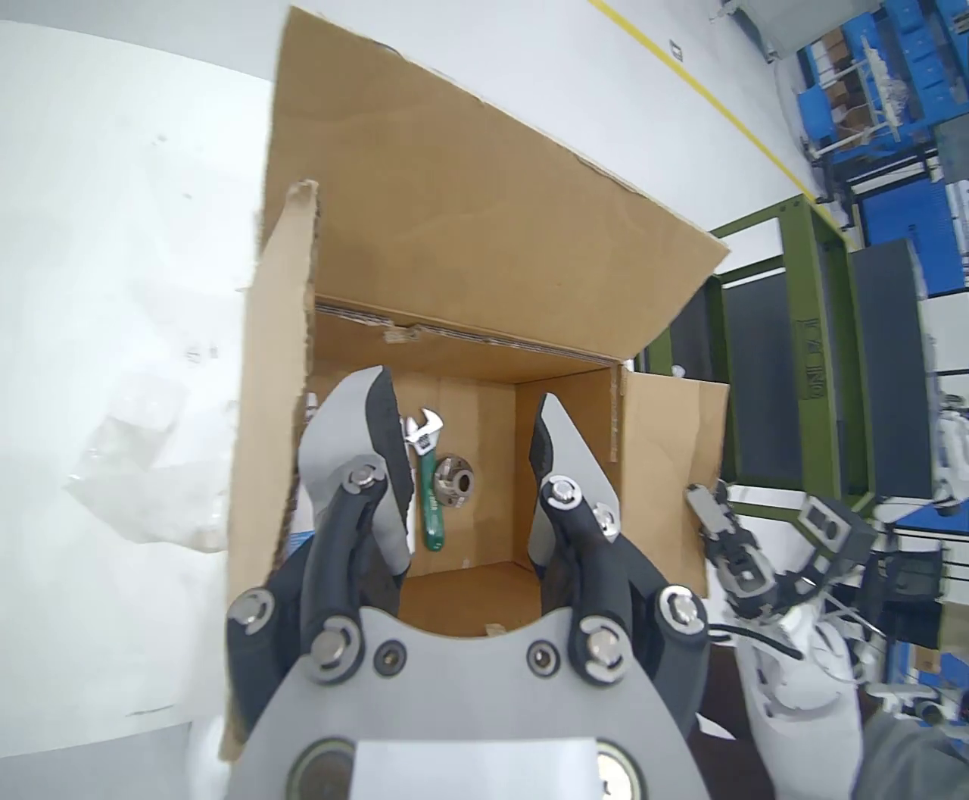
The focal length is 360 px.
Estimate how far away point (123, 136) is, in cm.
27.7
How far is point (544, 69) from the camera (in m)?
1.44
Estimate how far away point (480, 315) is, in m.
0.25
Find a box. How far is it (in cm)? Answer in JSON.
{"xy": [435, 240], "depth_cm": 19.4}
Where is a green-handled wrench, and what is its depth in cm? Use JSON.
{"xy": [422, 440], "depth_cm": 39.3}
